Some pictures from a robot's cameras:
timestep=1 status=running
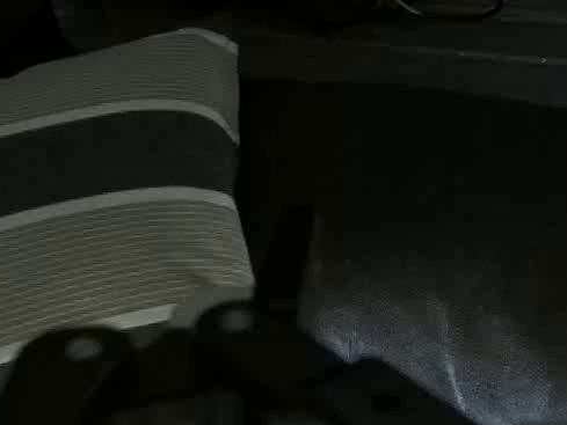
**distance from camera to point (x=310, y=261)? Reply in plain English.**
The camera is 14.2cm from point (x=310, y=261).

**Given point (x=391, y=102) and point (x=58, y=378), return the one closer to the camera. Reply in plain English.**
The closer one is point (x=58, y=378).

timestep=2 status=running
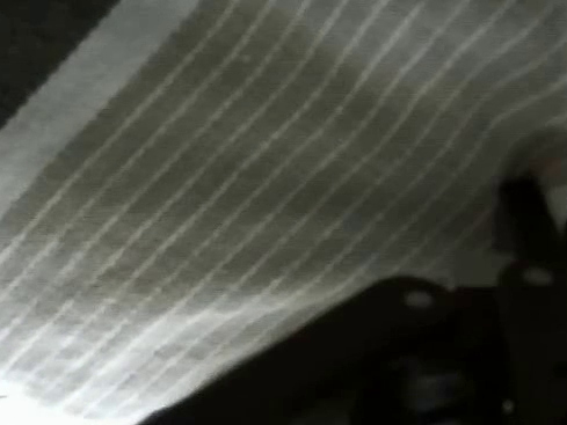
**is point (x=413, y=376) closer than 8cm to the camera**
nope

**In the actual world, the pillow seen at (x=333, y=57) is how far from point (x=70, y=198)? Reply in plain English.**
It comes to 5.4cm.

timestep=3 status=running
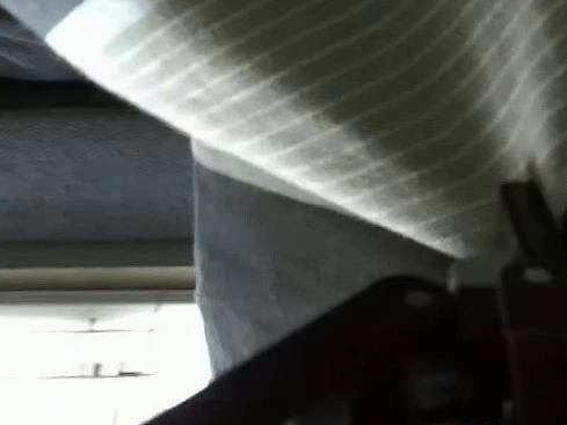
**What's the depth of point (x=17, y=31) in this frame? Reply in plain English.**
Close to 53.3cm.

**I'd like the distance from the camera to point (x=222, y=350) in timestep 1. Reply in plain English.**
I'd say 11.3cm.

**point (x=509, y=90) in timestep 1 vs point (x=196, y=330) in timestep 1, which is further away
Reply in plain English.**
The more distant is point (x=509, y=90) in timestep 1.

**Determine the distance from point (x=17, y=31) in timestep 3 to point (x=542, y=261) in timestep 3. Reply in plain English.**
The distance is about 46.4cm.

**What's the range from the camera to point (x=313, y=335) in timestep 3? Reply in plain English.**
Approximately 11.3cm.

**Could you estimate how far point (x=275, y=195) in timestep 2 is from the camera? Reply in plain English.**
I'd say 15.9cm.

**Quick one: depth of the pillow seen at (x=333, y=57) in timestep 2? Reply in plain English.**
Maybe 14.4cm.

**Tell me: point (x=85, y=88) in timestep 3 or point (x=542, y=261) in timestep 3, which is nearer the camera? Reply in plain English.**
Pretty sure it's point (x=542, y=261) in timestep 3.

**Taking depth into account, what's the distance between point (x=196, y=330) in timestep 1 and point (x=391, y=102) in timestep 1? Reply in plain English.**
~66.9cm

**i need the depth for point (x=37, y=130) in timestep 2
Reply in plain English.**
Depth: 15.5cm.

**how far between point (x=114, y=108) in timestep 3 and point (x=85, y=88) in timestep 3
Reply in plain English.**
Roughly 2.3cm in a straight line.

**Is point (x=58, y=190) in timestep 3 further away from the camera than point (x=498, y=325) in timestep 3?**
yep

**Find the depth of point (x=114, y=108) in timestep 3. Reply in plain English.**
I'd estimate 58.6cm.

